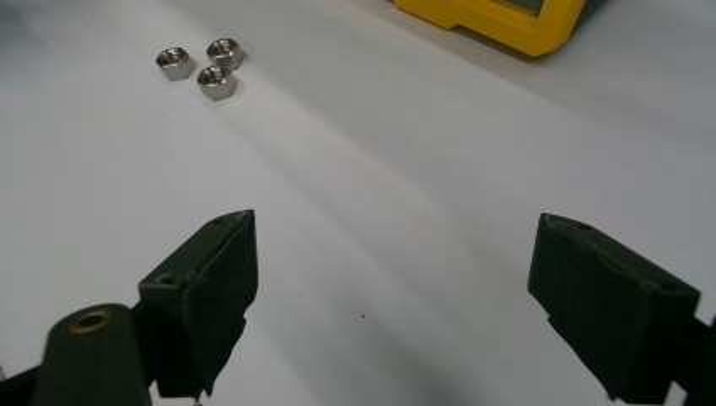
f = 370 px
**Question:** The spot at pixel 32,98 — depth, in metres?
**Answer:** The distance from the camera to the spot at pixel 32,98 is 0.26 metres.

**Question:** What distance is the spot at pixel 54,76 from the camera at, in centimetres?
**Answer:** The estimated depth of the spot at pixel 54,76 from the camera is 28 centimetres.

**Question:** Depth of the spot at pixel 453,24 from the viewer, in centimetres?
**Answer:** The spot at pixel 453,24 appears at a camera distance of 26 centimetres.

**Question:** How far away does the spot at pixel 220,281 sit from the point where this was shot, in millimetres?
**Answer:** The depth of the spot at pixel 220,281 is 76 millimetres.

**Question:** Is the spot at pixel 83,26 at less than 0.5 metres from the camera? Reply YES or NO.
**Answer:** YES.

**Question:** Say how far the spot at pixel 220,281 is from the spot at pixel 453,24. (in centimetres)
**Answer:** As the crow flies, the spot at pixel 220,281 to the spot at pixel 453,24 is 25 centimetres.

